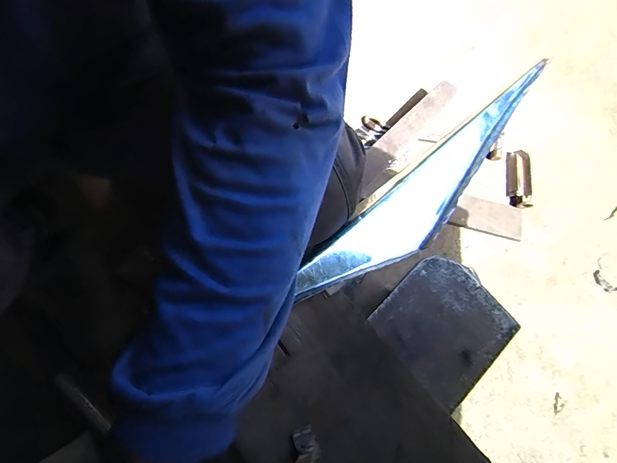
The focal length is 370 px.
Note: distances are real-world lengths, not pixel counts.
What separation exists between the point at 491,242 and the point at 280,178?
2.040ft

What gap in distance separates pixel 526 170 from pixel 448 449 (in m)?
0.609

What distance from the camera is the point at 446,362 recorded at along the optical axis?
1.291 feet

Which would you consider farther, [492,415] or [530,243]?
[530,243]

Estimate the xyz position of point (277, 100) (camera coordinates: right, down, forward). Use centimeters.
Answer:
(-1.7, -6.9, 19.4)

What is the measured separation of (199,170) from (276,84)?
6.3 centimetres

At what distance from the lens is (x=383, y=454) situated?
32.6 cm

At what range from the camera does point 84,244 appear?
0.549 meters

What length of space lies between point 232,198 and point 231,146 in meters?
0.028

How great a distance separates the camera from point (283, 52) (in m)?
0.188

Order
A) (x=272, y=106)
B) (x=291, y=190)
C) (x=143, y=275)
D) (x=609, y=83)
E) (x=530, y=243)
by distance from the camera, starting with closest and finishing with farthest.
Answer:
(x=272, y=106)
(x=291, y=190)
(x=143, y=275)
(x=530, y=243)
(x=609, y=83)

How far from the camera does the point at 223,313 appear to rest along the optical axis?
0.698ft

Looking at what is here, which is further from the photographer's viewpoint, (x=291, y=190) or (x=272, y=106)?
(x=291, y=190)

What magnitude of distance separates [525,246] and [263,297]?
66.1 centimetres

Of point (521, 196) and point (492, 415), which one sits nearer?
point (492, 415)

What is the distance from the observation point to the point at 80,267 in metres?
0.530

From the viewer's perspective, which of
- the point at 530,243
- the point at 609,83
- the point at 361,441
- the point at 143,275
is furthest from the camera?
the point at 609,83

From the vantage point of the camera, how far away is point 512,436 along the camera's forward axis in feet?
2.055

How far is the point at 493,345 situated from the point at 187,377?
33.0 centimetres

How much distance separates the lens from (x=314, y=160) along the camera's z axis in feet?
0.735

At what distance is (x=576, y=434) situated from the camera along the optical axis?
0.637m

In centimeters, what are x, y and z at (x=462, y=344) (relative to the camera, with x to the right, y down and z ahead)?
(15.7, 11.7, 40.2)

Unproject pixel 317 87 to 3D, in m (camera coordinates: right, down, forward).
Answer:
(0.004, -0.080, 0.207)
